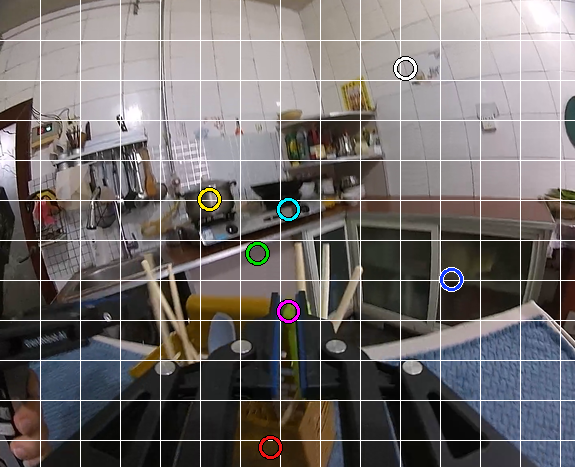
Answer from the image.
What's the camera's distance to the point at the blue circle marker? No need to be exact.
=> Roughly 974 mm from the viewpoint.
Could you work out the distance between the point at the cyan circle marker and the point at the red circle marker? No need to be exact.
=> Best guess: 1157 mm.
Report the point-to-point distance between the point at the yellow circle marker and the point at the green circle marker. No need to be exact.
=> About 340 mm apart.
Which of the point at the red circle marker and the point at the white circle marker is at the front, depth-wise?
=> the point at the red circle marker
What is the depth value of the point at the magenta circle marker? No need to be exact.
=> The camera is 118 mm from the point at the magenta circle marker.
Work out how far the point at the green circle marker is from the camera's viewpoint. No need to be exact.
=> About 1146 mm from the camera.
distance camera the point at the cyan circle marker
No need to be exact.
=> The point at the cyan circle marker sits about 1242 mm away.
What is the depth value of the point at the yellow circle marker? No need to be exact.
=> That's 1113 mm.
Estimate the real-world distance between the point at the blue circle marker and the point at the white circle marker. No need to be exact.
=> ~1381 mm
